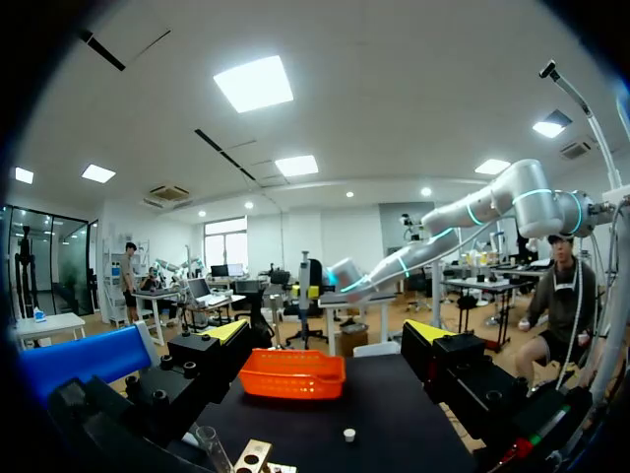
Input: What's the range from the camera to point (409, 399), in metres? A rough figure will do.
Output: approx. 0.4 metres
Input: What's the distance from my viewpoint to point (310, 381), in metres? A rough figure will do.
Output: approx. 0.4 metres
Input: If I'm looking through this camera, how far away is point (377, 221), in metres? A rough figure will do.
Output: approx. 5.3 metres
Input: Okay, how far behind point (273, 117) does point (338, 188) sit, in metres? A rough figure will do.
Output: approx. 2.3 metres
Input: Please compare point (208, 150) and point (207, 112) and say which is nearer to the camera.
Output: point (207, 112)
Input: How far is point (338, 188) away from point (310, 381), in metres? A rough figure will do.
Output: approx. 4.1 metres
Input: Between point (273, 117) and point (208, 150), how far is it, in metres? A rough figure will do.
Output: approx. 1.1 metres
